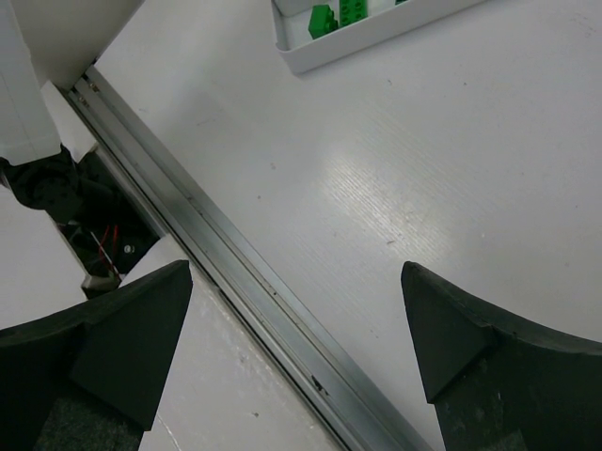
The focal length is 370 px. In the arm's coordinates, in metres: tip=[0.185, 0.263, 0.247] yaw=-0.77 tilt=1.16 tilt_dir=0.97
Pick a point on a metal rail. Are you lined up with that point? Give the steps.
Metal rail: at (360, 417)
Going straight down, the gripper lands at: (391, 300)
Offset right in the picture ≈ -0.036 m
Offset up in the picture ≈ -0.109 m
Picture right, in the arm's axes = (cos(yaw), sin(yaw)) = (cos(-0.77), sin(-0.77)) = (0.718, -0.696)
Picture up, in the arm's axes = (-sin(yaw), cos(yaw)) = (0.696, 0.718)
Move = offset right × picture right + offset up × picture up = -0.036 × (0.718, -0.696) + (-0.109) × (0.696, 0.718) = (-0.102, -0.053) m
Target = tip + move = (0.185, 0.263) + (-0.102, -0.053) = (0.083, 0.210) m
Length of the move = √((-0.102)² + (-0.053)²) = 0.115 m
Lined up (within 0.02 m)? 0.115 ≥ 0.02, so no
